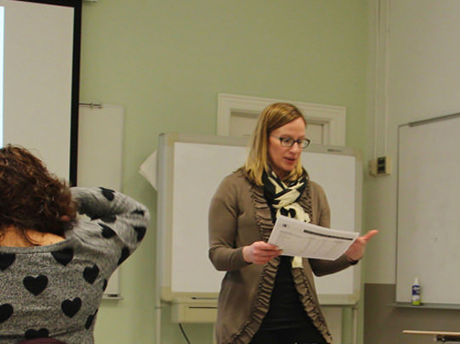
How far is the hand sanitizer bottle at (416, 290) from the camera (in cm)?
470.7
